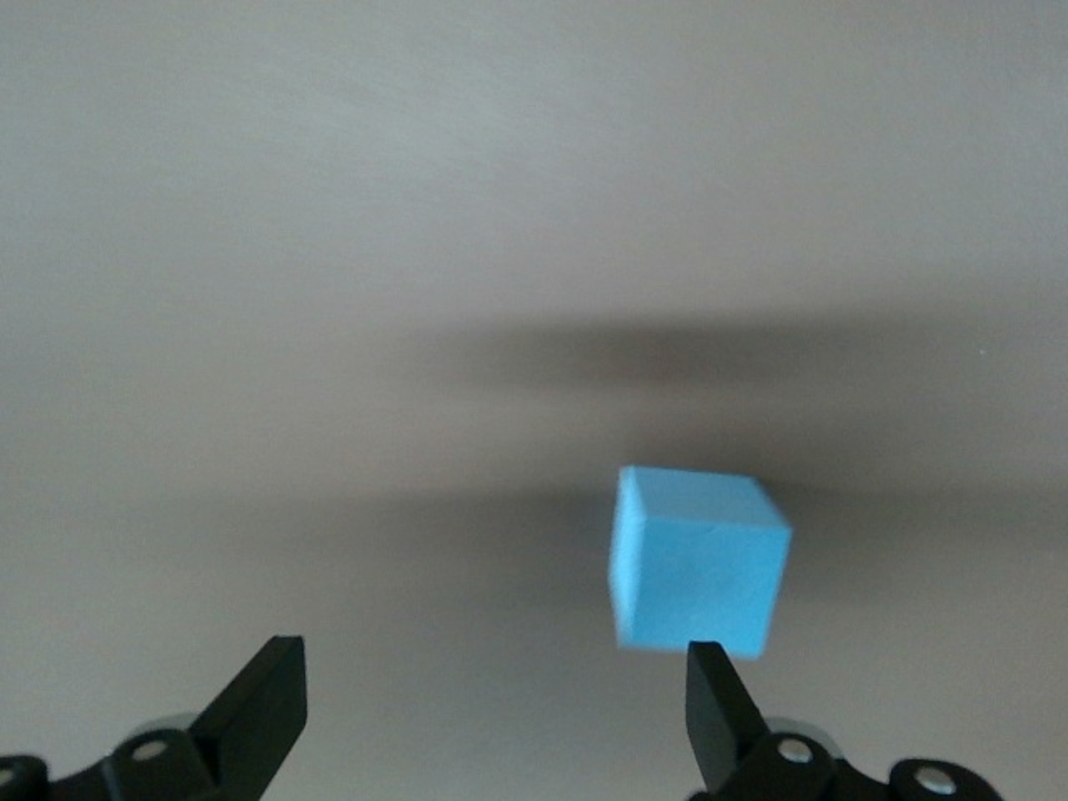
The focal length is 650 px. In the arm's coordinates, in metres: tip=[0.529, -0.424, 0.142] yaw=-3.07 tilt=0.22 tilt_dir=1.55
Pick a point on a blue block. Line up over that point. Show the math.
Blue block: pixel (698, 538)
Spot straight below the gripper: (522, 451)
Error right in the picture ≈ 0.066 m
Error up in the picture ≈ -0.006 m
Picture right, in the arm's axes = (cos(yaw), sin(yaw)) = (cos(-3.07), sin(-3.07)) = (-0.997, -0.072)
Picture up, in the arm's axes = (-sin(yaw), cos(yaw)) = (0.072, -0.997)
Move = error right × picture right + error up × picture up = 0.066 × (-0.997, -0.072) + (-0.006) × (0.072, -0.997) = (-0.066, 0.001) m
Goal = tip + move = (0.529, -0.424) + (-0.066, 0.001) = (0.463, -0.423) m
Distance to move = √((-0.066)² + 0.001²) = 0.066 m
Lined up to begin with (within 0.02 m)? 0.066 ≥ 0.02, so no
